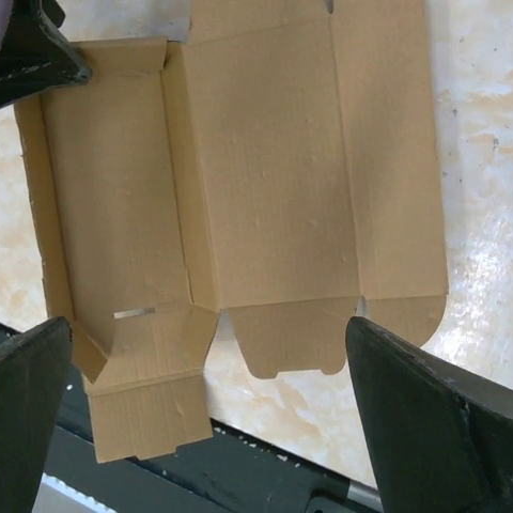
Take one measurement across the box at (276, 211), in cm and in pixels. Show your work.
Real span: about 26.9 cm
Edges: (40, 250), (439, 185)
Apparent span = sqrt((439 - 40)^2 + (250 - 185)^2) = 404 px
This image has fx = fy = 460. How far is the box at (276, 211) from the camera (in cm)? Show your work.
Depth = focal length * real span / apparent span = 460 * 26.9 / 404 = 30.6 cm
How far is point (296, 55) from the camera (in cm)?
28.8
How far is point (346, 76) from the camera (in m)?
0.287
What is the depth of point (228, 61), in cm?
29.1
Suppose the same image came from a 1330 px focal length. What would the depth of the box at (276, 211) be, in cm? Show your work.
Depth = focal length * real span / apparent span = 1330 * 26.9 / 404 = 88.6 cm
